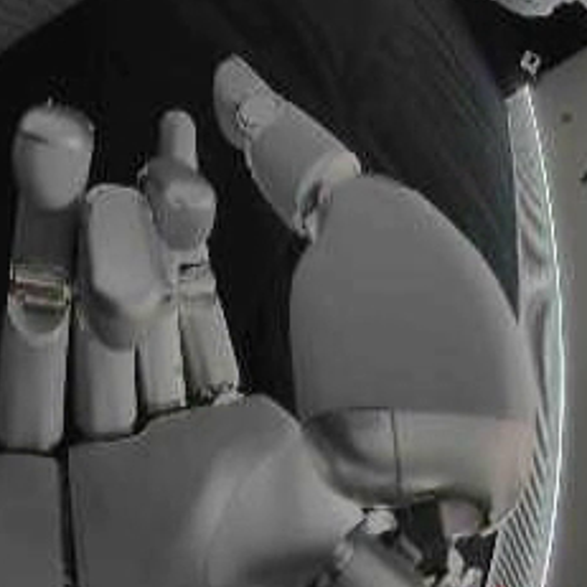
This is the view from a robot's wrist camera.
Q1. The point at (311, 41) — depth, in m?
A1. 1.08

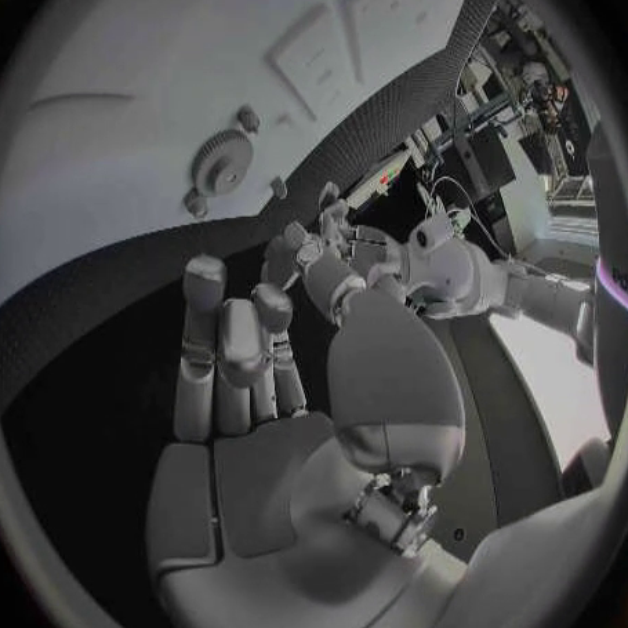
Q2. The point at (196, 148) — depth, in m?
A2. 0.11

